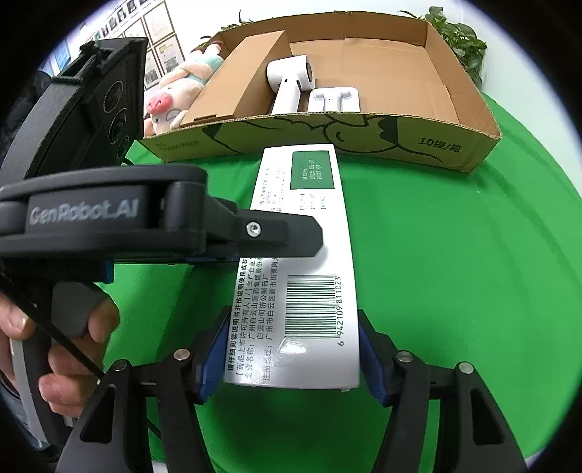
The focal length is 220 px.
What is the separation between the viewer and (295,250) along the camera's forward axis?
0.101 metres

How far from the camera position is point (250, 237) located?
0.082 m

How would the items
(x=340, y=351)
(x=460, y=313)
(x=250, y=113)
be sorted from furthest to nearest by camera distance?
(x=250, y=113) → (x=460, y=313) → (x=340, y=351)

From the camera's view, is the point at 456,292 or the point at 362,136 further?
the point at 362,136

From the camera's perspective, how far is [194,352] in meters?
0.078

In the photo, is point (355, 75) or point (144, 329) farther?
point (355, 75)

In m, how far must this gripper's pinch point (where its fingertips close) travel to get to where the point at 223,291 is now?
0.063

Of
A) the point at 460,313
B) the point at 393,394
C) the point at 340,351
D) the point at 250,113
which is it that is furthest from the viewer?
the point at 250,113

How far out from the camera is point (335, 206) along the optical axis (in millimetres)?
131

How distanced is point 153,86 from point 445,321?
6.669ft

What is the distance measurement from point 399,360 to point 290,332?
0.166ft

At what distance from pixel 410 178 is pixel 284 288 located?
0.582 feet

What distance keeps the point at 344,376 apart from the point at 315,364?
1.4cm

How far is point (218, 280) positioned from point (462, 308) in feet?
0.613

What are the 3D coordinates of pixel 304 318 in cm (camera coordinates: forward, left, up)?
(10.2, -0.7, -3.1)

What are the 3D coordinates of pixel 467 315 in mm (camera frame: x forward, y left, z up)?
(118, -127, -45)

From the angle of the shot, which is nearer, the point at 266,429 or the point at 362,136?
the point at 266,429

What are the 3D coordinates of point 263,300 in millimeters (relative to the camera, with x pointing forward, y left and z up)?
(109, 13, -24)

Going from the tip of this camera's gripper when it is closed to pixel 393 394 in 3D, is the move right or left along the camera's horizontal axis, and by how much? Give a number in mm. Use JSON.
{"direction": "right", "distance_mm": 35}

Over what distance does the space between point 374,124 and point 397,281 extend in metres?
0.131

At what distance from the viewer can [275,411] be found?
113mm

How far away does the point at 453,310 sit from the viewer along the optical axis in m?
0.123

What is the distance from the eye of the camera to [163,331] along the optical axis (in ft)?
0.506

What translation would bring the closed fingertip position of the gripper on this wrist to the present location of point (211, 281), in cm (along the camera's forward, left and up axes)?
(4.3, 6.5, 1.3)

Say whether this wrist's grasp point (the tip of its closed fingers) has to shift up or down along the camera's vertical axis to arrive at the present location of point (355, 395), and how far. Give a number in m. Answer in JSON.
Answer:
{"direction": "down", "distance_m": 0.050}

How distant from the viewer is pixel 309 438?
101mm

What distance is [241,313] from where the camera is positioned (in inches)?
4.23
